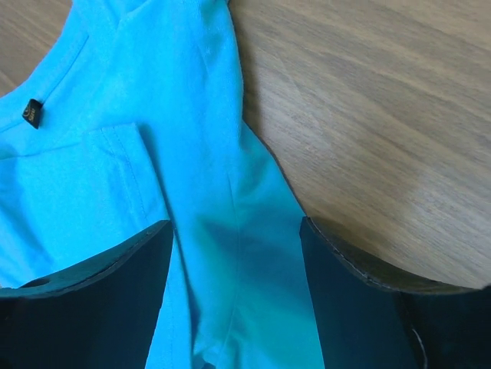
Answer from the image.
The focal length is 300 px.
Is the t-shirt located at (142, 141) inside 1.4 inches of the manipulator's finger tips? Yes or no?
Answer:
no
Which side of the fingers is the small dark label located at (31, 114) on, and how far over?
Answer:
About 5.3 inches to the left, I think.
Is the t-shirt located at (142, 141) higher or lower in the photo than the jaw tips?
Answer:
In the photo, the t-shirt located at (142, 141) appears higher than the jaw tips.
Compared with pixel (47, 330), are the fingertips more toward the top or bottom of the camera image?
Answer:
The fingertips are nearer the top of the camera image than pixel (47, 330).
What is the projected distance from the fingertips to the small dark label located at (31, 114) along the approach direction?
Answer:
I'd say 3.2 inches.
